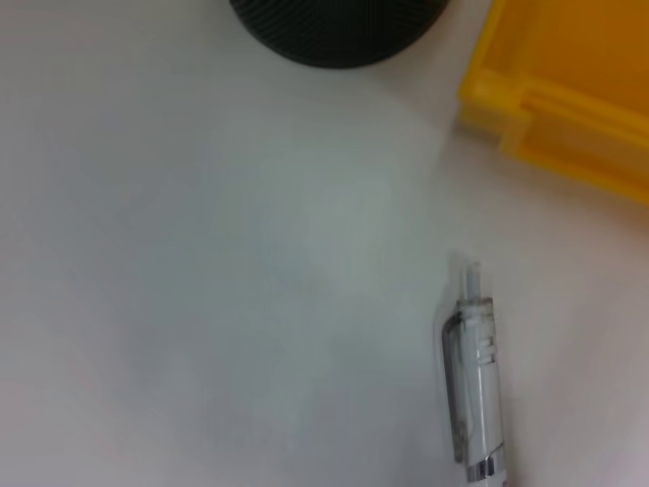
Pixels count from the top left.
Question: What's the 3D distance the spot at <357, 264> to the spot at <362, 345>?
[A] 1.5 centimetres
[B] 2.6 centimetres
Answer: B

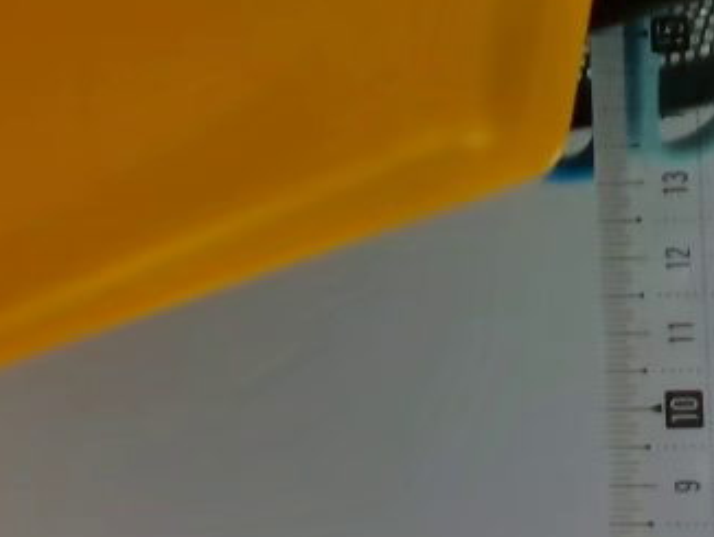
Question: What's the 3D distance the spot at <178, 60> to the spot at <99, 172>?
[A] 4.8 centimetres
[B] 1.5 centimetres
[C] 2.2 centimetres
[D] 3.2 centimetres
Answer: D

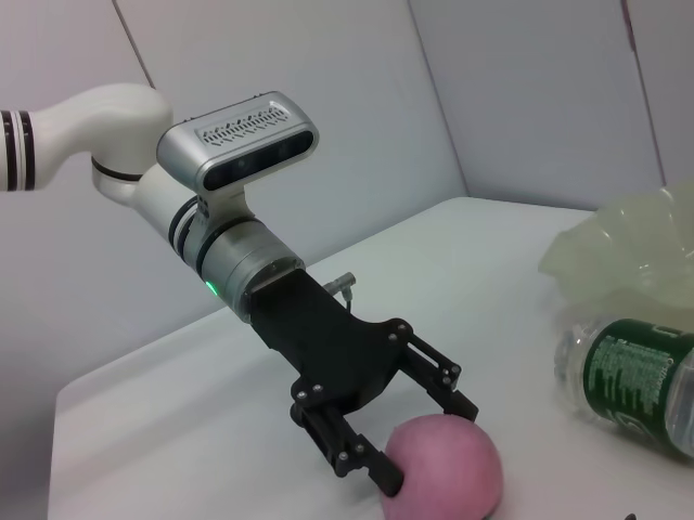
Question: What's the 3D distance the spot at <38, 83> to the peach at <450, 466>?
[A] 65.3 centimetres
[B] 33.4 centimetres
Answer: A

